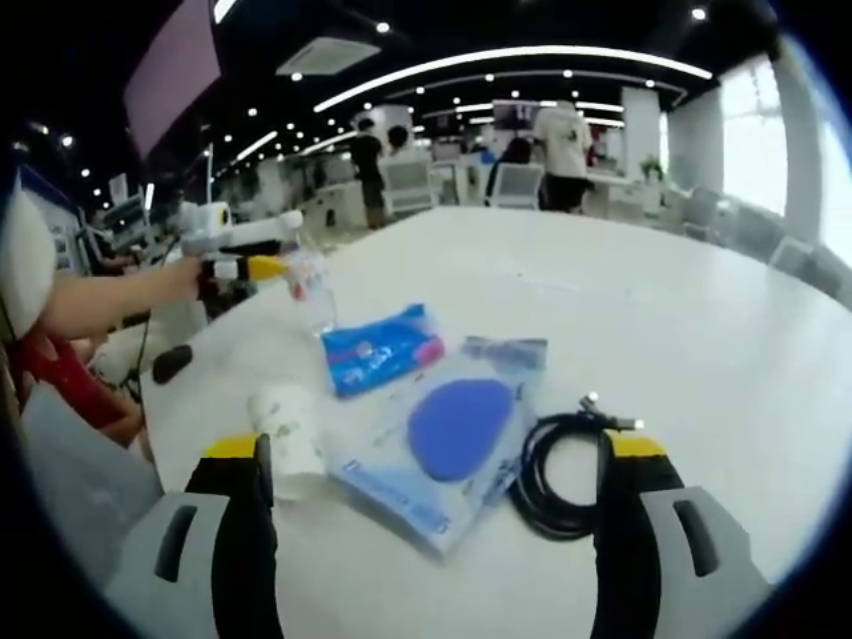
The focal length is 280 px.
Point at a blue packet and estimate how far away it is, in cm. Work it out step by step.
Pixel: (368, 356)
Edges: (328, 367), (435, 333)
Apparent size = sqrt((435 - 328)^2 + (367 - 333)^2) = 112 px
Real size: about 12.6 cm
Distance from the camera = focal length * real size / apparent size = 280 * 12.6 / 112 = 31.5 cm
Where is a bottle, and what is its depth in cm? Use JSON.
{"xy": [312, 293], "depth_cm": 34.5}
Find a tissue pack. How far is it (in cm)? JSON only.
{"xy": [439, 458], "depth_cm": 19.3}
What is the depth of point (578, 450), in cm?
18.9
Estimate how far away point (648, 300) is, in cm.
36.0
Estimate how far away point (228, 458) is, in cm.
6.6
